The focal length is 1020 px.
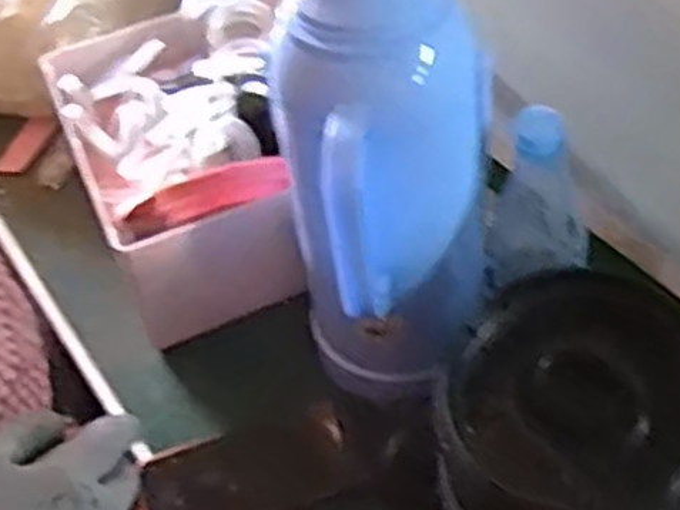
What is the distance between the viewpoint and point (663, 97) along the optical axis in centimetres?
62.9

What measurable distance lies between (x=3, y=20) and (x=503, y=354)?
66.1cm

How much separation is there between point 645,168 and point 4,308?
0.413m

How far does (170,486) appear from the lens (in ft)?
2.375

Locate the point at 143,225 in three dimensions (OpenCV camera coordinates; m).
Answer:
(-0.148, -0.024, 0.779)

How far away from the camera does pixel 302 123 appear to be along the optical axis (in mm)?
619

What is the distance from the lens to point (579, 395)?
55.1cm

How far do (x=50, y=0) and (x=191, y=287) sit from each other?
14.27 inches

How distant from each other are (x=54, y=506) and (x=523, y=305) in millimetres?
266

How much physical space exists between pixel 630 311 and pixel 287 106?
23.5cm

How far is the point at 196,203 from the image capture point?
76.8 cm

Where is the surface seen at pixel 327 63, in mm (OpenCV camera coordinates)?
(-7, -112, 580)

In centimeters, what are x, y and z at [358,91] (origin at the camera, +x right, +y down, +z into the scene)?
(1.2, -9.7, 59.2)

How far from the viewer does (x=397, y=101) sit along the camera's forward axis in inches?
23.70

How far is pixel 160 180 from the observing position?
2.654 ft

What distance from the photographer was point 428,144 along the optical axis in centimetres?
62.3

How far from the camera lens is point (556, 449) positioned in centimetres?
54.7

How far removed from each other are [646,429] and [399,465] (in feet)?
0.740
